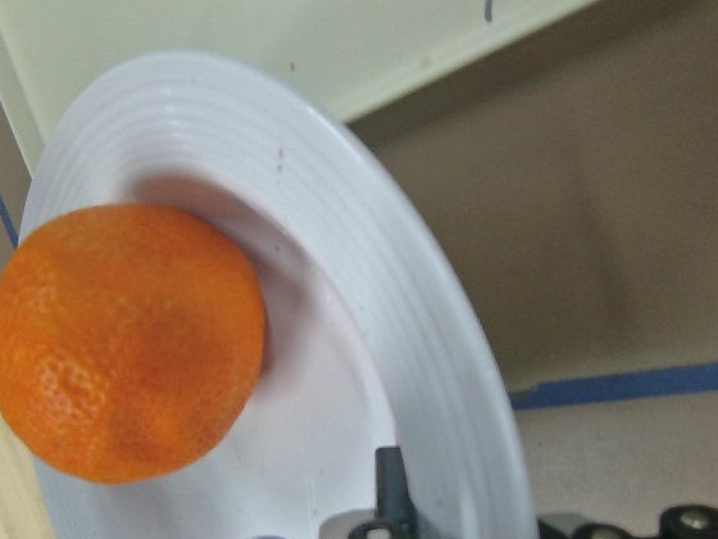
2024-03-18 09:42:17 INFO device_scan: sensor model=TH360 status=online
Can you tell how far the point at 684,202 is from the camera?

18.1 cm.

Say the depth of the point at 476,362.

10.4 cm.

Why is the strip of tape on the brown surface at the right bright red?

It's actually blue, not red

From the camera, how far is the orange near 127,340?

13.3 cm.

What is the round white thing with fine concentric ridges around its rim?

A plate or shallow bowl

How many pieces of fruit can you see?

Just one

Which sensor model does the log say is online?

TH360

